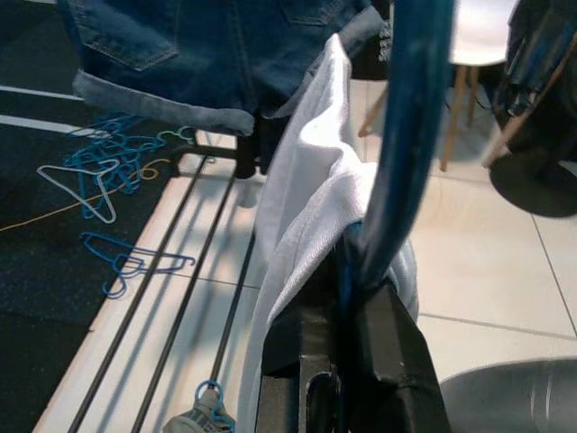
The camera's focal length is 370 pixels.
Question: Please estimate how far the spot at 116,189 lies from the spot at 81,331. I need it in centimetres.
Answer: Close to 47.2 centimetres.

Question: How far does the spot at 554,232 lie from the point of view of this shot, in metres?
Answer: Around 1.194 metres.

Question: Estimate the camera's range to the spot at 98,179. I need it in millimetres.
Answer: I'd say 1196 millimetres.

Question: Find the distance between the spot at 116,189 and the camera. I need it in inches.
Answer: It's roughly 46.3 inches from the lens.

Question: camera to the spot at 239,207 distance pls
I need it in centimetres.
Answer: It's about 118.2 centimetres away.

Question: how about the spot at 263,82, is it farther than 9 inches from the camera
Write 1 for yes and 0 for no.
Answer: 1

